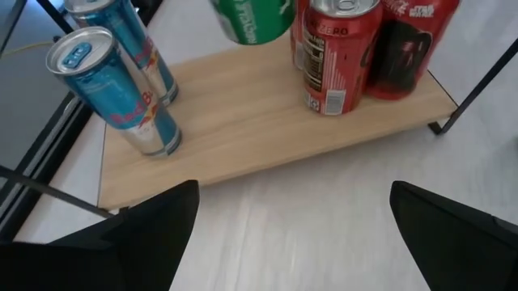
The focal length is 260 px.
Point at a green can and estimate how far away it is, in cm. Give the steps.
Pixel: (256, 20)
Edges: (220, 22), (291, 22)
Span in pixels = 291 - 220 = 71 px
Physical span: about 5.1 cm
Depth = focal length * physical span / span in pixels = 260 * 5.1 / 71 = 18.7 cm
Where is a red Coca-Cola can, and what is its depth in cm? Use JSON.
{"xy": [342, 21], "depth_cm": 19.4}
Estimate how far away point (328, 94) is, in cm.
25.7
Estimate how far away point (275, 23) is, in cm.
18.0
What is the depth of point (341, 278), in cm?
24.8
